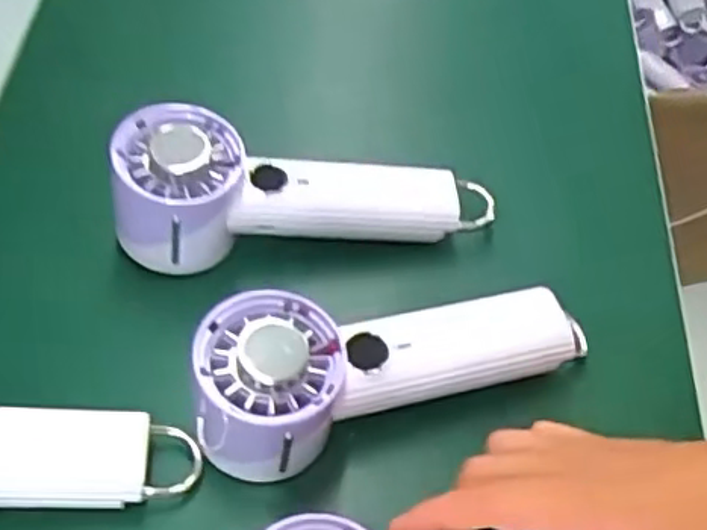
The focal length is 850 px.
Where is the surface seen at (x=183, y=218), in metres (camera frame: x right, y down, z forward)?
(-0.081, -0.022, 0.406)

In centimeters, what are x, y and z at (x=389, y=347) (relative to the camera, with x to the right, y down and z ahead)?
(1.6, 3.7, 38.6)

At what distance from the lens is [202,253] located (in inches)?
17.00

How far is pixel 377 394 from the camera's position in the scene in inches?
14.85

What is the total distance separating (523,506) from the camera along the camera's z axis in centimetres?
33.5

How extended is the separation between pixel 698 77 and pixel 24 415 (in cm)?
109.7

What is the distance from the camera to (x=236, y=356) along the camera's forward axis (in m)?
0.352

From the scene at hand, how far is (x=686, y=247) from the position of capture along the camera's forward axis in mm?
1210

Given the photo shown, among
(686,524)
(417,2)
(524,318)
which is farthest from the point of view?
(417,2)

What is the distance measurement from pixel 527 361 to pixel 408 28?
40.7 cm

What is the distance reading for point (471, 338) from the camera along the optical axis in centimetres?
39.6

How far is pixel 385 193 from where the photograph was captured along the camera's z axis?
449 mm

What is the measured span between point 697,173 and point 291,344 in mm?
825

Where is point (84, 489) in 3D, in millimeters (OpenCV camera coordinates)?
(-115, 96, 363)

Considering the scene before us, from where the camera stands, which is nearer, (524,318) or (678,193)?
(524,318)

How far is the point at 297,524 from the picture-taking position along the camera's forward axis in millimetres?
316

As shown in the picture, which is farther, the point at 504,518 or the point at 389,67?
the point at 389,67

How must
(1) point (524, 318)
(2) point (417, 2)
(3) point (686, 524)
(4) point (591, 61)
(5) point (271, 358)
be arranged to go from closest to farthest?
(3) point (686, 524)
(5) point (271, 358)
(1) point (524, 318)
(2) point (417, 2)
(4) point (591, 61)

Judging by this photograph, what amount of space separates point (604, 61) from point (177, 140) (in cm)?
50.7

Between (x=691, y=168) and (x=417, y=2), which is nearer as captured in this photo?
(x=417, y=2)

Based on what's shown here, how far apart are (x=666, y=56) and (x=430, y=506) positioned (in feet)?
3.620

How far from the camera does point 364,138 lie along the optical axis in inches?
30.90

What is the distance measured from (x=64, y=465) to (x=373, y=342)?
0.144 m
